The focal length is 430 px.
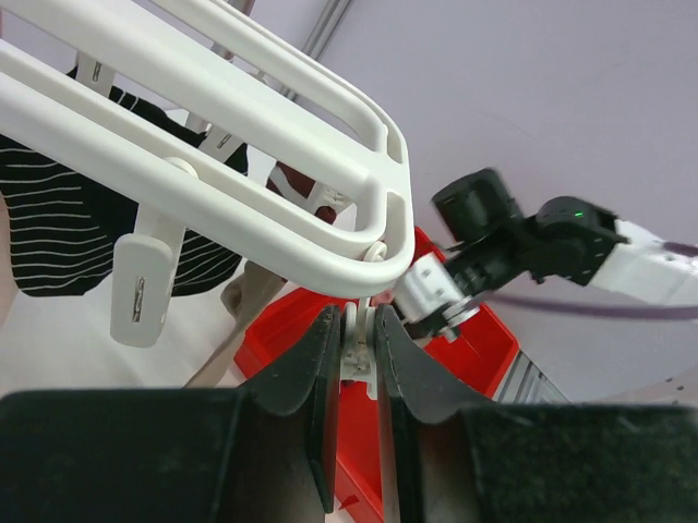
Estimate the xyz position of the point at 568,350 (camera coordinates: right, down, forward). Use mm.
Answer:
(421, 173, 831)

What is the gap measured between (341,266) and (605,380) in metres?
0.874

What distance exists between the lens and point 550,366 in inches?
34.09

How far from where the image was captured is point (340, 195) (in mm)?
168

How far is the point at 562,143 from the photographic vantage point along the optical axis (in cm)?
70.4

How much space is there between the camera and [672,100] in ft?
2.003

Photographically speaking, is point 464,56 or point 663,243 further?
point 464,56

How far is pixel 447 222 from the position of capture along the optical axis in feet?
1.424

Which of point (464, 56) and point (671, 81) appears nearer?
point (671, 81)

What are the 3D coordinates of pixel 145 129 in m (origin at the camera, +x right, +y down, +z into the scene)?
(-0.059, -0.038, 0.119)

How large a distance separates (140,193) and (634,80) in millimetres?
740

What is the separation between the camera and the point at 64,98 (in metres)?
0.115

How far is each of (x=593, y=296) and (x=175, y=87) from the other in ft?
2.654

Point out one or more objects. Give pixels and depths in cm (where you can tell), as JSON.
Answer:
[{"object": "clip", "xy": [357, 354], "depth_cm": 14.0}, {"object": "hanger", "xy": [218, 185]}]

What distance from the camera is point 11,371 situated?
39.9cm

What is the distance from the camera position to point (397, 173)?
17.3 cm

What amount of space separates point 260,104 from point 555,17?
684 millimetres

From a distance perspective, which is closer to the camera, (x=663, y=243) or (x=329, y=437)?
(x=329, y=437)
